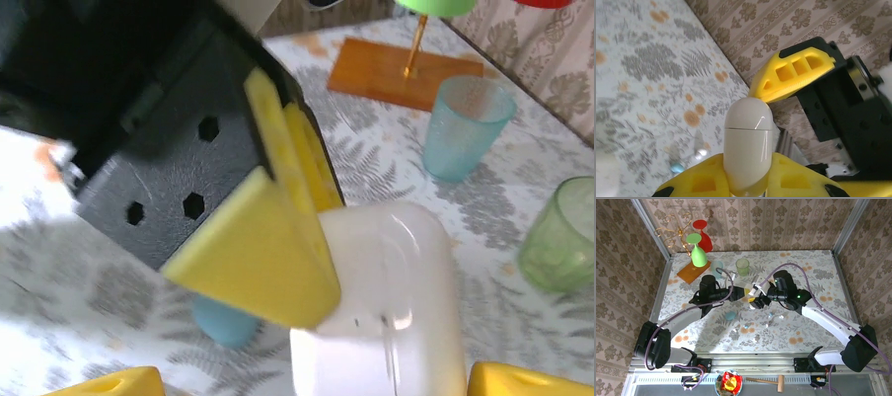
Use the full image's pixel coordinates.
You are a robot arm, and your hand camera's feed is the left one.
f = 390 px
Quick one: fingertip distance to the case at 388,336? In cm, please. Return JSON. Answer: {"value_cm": 2.1}
